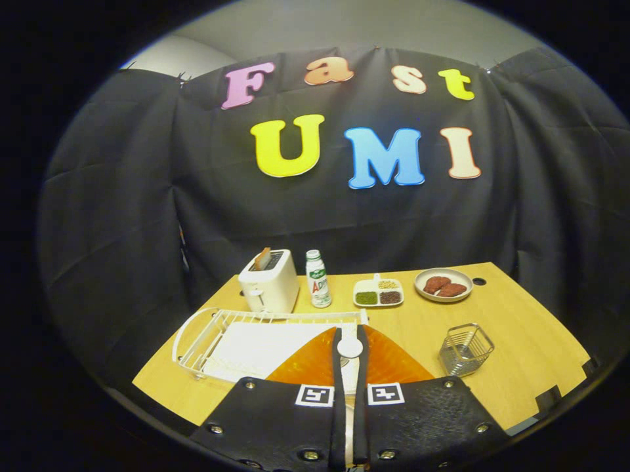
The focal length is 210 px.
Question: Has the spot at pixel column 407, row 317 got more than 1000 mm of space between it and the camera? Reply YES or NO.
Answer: NO

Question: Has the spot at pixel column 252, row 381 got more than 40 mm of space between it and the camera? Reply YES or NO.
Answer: YES

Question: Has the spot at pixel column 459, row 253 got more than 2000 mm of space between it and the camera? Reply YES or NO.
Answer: NO

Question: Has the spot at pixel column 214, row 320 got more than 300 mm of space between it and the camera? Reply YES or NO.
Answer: YES

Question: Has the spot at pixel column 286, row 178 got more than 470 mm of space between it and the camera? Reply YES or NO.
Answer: YES

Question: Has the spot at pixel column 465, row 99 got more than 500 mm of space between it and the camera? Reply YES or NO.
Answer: YES

